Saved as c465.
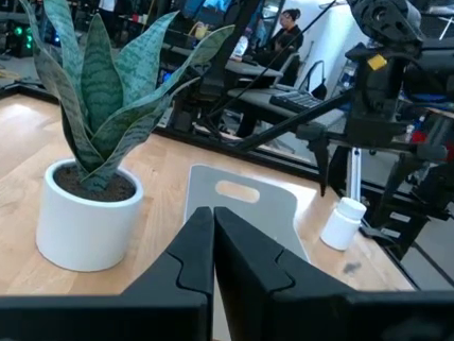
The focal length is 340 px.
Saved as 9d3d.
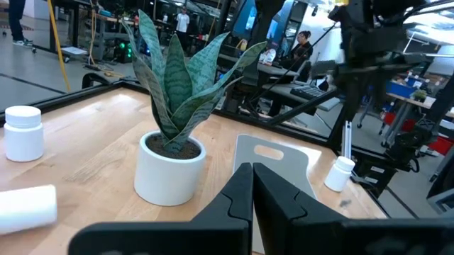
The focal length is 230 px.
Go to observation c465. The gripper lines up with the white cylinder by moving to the right.
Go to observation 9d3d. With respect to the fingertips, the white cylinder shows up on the left side of the frame.
